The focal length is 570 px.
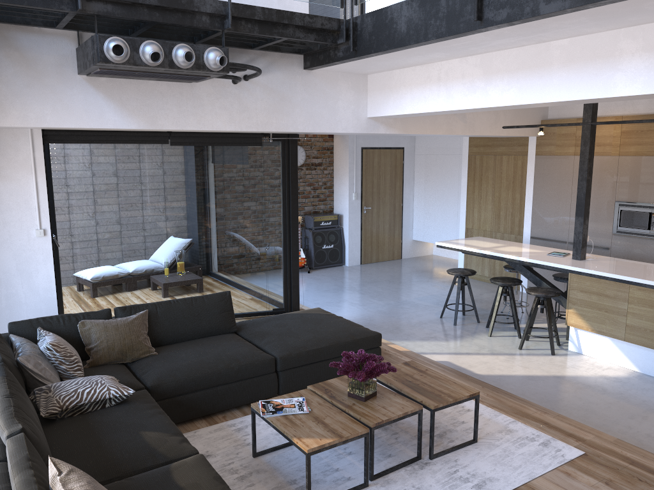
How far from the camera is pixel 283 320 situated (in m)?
5.03

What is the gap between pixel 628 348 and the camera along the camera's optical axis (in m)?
5.39

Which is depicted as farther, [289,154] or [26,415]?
[289,154]

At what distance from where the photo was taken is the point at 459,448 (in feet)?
11.7

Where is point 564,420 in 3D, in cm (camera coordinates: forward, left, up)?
(416, -175, -123)

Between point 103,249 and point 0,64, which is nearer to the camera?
point 0,64

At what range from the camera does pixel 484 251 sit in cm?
662

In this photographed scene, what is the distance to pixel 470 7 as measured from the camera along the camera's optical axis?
3.84m

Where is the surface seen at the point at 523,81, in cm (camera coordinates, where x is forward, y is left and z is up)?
(449, -156, 137)

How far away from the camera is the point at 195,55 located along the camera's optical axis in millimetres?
4316

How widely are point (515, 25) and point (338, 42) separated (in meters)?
1.80

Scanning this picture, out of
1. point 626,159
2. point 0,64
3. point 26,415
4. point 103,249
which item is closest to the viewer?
point 26,415

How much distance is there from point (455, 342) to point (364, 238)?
4.43 meters

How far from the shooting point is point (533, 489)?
315 centimetres

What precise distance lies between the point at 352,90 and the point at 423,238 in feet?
17.2

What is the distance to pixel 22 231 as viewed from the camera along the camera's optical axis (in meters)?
4.83

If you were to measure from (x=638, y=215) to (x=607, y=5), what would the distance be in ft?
14.3

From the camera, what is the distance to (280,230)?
6.45 m

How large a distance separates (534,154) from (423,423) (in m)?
5.29

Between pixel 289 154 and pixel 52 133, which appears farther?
pixel 289 154

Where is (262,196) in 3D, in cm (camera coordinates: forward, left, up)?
(632, 72, 64)

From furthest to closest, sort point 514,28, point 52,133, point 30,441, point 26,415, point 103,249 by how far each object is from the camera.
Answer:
point 103,249 > point 52,133 > point 514,28 > point 26,415 > point 30,441

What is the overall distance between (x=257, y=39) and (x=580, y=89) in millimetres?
2685
